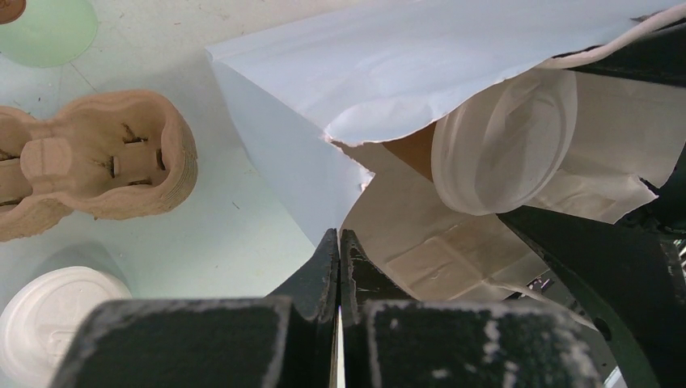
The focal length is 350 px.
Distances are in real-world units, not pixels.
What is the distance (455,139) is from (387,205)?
0.112m

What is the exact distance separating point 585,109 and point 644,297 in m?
0.139

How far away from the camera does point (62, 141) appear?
0.286 metres

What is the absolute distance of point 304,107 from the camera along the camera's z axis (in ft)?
0.446

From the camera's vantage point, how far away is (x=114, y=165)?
0.323 meters

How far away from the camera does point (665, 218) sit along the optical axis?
0.380m

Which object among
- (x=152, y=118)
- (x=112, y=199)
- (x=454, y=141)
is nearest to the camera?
(x=454, y=141)

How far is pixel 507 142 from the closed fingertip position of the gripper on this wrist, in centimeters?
9.1

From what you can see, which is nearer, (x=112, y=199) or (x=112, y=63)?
(x=112, y=199)

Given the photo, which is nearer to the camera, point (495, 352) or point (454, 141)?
point (495, 352)

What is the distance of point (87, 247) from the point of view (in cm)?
34.0

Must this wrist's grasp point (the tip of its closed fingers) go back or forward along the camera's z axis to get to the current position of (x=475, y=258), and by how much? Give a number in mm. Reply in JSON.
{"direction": "forward", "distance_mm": 57}

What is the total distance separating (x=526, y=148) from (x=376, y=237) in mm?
108

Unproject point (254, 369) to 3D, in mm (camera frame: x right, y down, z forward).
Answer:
(-8, 15, 30)

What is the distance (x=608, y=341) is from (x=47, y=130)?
0.405m

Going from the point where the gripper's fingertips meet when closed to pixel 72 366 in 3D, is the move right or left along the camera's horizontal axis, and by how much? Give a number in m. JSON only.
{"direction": "left", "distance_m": 0.022}

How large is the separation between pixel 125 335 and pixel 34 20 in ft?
1.461

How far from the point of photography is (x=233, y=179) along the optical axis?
37.3 cm

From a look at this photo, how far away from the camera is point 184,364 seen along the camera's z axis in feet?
0.098

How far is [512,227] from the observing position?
0.604 ft

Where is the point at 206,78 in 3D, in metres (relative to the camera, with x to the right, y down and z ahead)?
(-0.158, -0.134, 0.397)

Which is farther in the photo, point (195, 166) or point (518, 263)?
point (195, 166)

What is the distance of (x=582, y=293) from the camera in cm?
14.4

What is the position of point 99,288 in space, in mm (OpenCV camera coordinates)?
(-217, 82, 305)

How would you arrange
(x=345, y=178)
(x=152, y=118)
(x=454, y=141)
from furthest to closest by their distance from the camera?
(x=152, y=118) > (x=454, y=141) > (x=345, y=178)

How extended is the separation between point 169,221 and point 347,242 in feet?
0.964

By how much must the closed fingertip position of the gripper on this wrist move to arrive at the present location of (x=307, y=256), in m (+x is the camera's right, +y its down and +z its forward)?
(-0.038, 0.046, 0.214)
